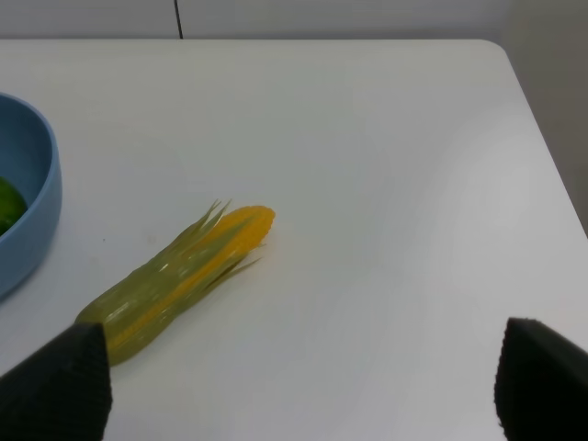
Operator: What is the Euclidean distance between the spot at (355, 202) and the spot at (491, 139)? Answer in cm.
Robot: 17.4 cm
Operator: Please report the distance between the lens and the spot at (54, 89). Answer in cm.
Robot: 61.8 cm
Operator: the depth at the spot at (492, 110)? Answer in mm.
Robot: 614 mm
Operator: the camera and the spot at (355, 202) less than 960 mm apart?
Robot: yes
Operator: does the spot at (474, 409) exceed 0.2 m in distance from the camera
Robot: yes
